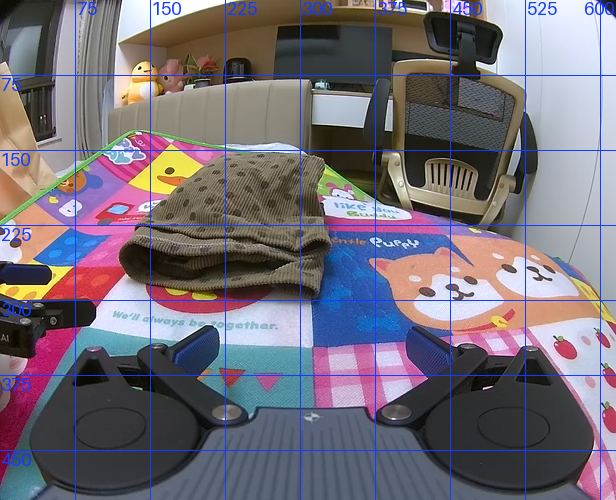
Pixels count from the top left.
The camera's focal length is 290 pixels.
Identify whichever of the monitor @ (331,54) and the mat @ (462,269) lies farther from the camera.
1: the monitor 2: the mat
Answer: 1
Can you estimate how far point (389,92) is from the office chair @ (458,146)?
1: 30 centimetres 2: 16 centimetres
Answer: 1
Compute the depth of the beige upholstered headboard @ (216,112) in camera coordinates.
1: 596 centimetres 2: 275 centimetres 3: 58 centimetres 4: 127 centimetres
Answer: 4
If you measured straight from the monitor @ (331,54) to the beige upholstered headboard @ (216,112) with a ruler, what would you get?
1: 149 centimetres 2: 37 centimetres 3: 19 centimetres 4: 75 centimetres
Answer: 4
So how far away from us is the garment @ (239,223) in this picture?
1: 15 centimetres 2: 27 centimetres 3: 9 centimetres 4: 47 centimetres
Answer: 2
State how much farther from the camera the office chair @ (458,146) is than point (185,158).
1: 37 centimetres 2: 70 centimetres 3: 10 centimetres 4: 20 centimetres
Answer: 4
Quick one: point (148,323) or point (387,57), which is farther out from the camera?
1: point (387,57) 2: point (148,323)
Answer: 1
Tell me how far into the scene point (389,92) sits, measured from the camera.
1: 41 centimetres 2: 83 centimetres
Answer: 2
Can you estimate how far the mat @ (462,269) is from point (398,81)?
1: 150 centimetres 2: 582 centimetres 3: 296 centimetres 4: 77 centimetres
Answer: 4
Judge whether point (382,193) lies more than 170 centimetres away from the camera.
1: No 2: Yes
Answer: 1
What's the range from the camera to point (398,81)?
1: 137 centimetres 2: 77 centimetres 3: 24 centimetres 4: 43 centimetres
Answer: 2
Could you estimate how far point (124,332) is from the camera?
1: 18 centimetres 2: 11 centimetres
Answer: 1
